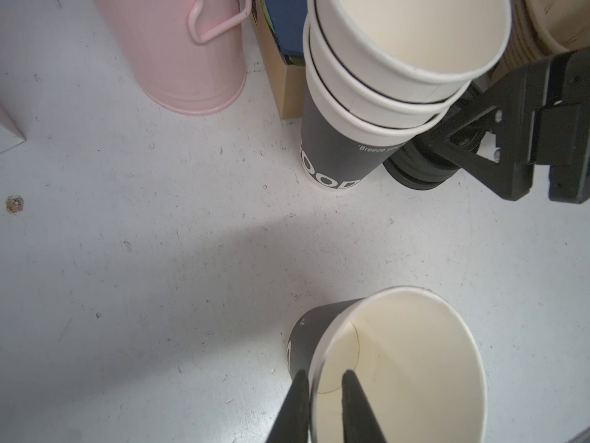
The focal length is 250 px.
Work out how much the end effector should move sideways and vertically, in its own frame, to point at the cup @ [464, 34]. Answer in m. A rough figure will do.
The sideways and vertical offset from the gripper's axis to the cup @ [464, 34] is 0.07 m to the right and 0.11 m up.
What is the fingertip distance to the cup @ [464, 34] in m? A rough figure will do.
The cup @ [464, 34] lies roughly 0.15 m from the fingertips.
